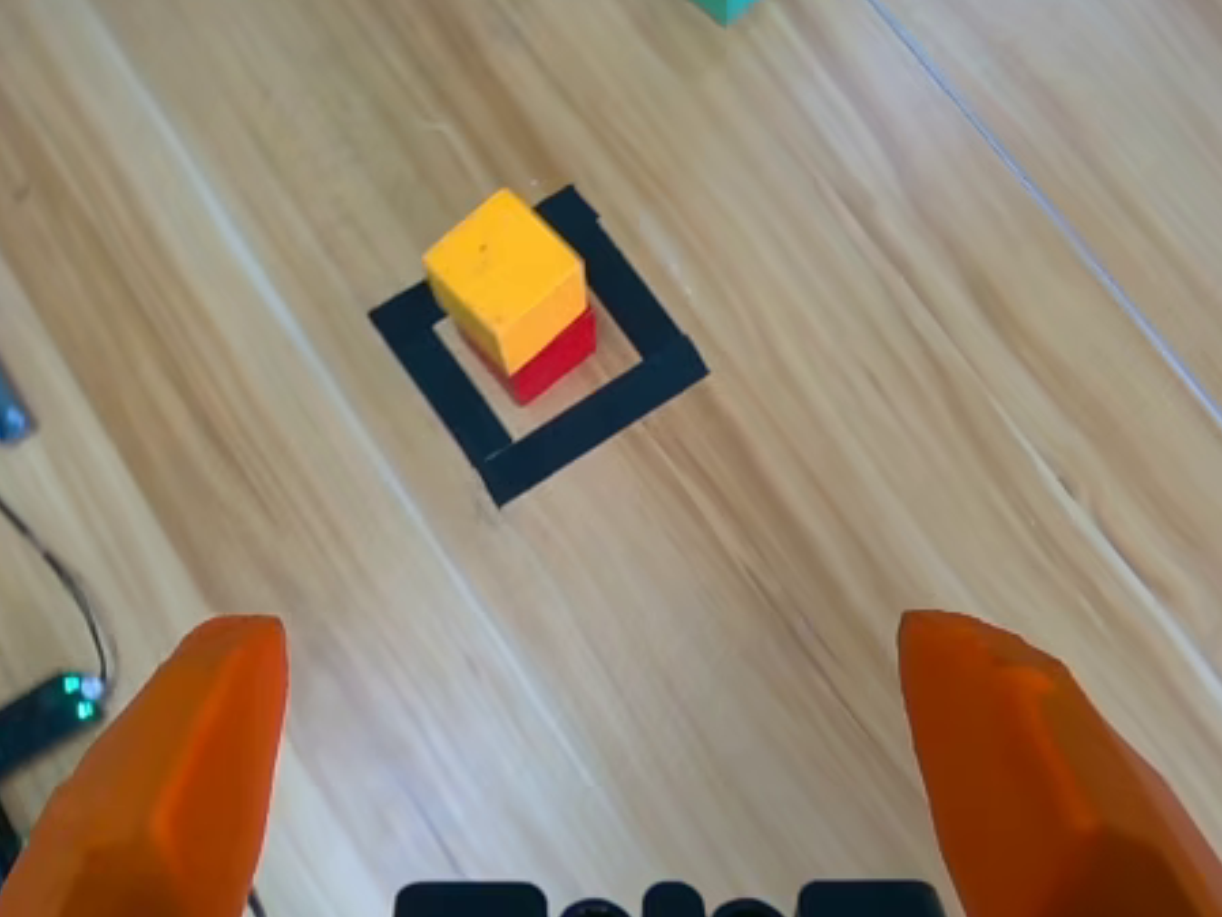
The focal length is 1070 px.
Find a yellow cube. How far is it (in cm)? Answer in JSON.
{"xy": [507, 276], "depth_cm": 36.4}
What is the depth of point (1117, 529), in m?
0.413
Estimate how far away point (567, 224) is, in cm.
44.7
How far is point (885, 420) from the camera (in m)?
0.425
